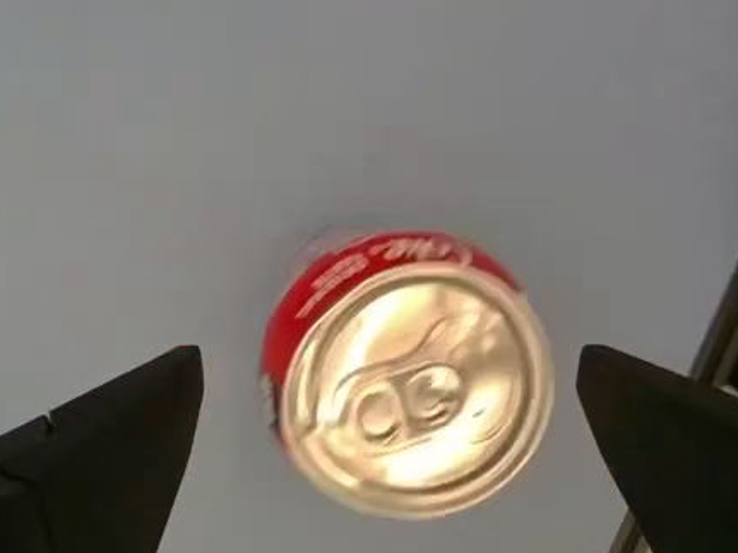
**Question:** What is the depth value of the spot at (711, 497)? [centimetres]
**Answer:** That's 7.6 cm.

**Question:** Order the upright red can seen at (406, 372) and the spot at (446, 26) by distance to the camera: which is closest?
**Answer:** The nearer one is the upright red can seen at (406, 372).

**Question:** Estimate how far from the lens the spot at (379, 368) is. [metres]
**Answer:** Its depth is about 0.104 m.

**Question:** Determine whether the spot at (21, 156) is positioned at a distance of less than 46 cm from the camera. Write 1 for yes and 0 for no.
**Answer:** 1

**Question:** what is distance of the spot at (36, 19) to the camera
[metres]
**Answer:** About 0.193 m from the camera.

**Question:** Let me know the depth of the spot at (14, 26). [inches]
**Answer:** It's about 7.6 in away.

